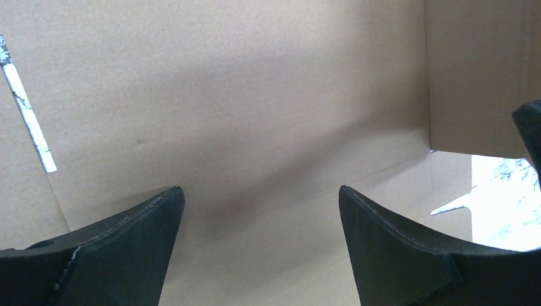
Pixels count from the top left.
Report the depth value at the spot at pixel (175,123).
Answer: ~14.6 cm
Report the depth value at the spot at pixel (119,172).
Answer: ~13.8 cm
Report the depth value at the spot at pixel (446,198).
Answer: ~25.8 cm
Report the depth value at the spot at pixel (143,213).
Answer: ~10.3 cm
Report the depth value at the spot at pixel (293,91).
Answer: ~17.3 cm
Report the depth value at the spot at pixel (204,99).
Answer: ~15.1 cm
